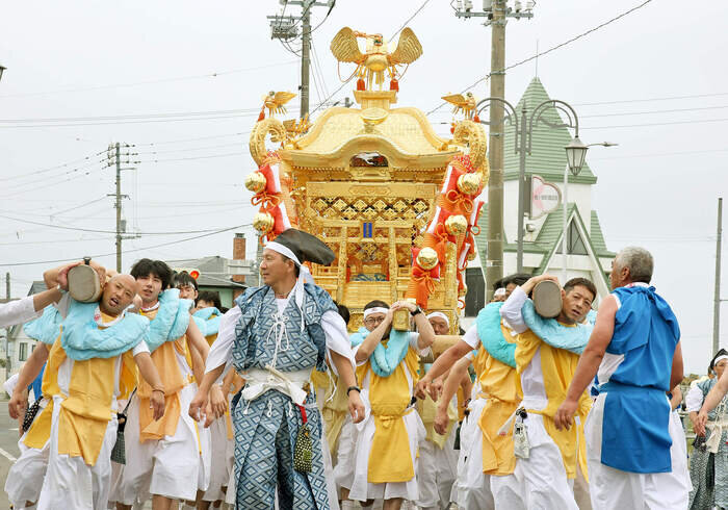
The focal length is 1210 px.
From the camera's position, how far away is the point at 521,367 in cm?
824

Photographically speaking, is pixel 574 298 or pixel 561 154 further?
pixel 561 154

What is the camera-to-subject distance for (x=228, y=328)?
7.51m

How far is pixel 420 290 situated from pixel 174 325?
17.3ft

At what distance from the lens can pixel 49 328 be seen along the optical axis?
8305 mm

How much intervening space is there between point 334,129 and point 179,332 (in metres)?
7.09

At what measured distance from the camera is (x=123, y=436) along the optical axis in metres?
8.38

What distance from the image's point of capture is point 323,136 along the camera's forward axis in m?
15.7

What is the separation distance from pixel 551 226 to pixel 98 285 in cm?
3519

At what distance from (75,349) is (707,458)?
765cm

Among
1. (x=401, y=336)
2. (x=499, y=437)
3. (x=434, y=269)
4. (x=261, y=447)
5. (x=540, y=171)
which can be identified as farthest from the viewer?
(x=540, y=171)

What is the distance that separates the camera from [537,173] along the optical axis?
39.9 meters

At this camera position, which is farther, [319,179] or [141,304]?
[319,179]

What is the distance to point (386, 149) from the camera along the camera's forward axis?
1509 centimetres

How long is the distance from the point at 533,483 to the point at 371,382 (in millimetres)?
2705

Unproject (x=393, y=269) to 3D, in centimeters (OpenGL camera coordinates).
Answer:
(37, -18, -1509)

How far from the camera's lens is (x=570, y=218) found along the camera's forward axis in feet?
136

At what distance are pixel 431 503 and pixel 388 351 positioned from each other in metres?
1.82

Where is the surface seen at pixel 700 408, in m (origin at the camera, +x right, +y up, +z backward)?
(3.57, -1.63, -12.79)

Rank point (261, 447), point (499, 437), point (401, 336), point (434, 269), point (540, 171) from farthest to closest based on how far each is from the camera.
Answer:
point (540, 171)
point (434, 269)
point (401, 336)
point (499, 437)
point (261, 447)

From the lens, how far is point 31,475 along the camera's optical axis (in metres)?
8.17

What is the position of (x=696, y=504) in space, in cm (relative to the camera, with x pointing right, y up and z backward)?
(362, -271, -1312)

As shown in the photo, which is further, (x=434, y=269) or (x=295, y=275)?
(x=434, y=269)
